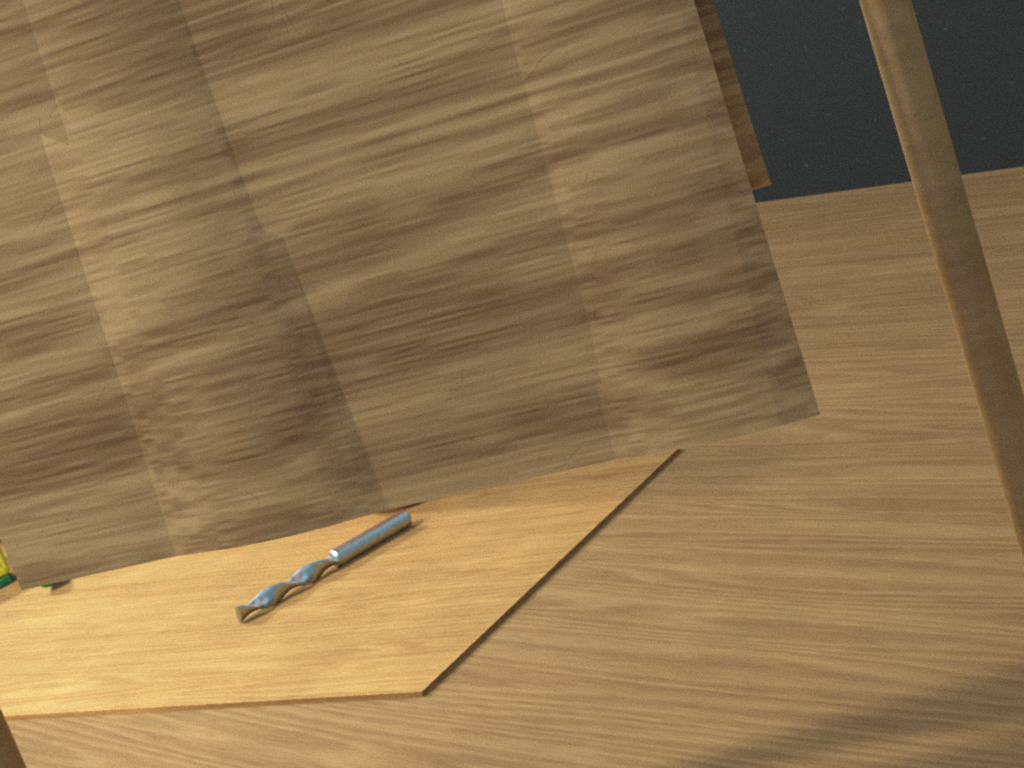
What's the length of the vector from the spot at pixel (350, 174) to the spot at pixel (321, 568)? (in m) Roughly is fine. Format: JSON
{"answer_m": 0.48}
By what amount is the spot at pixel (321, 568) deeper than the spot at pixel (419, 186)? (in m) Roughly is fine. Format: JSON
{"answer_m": 0.46}
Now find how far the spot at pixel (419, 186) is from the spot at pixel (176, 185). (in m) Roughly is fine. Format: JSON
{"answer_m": 0.08}
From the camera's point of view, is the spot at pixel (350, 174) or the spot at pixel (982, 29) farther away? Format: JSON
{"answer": "spot at pixel (982, 29)"}
